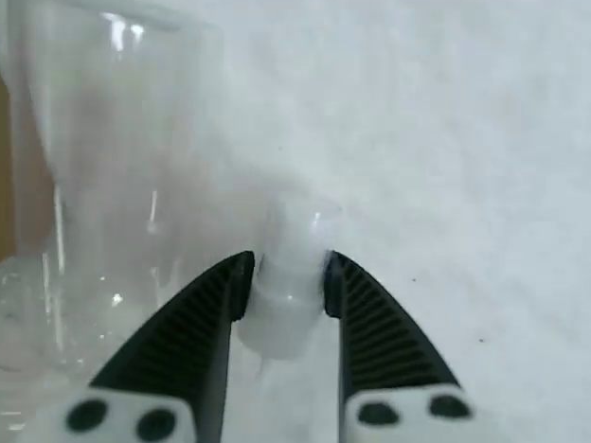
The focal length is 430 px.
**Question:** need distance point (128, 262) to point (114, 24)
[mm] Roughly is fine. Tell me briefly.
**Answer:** Roughly 80 millimetres.

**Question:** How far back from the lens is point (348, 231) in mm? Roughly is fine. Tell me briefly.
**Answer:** Estimated at 148 millimetres.

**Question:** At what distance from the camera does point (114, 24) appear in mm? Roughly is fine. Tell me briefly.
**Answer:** Around 130 millimetres.

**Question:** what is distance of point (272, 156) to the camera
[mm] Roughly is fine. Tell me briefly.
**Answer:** Approximately 142 millimetres.

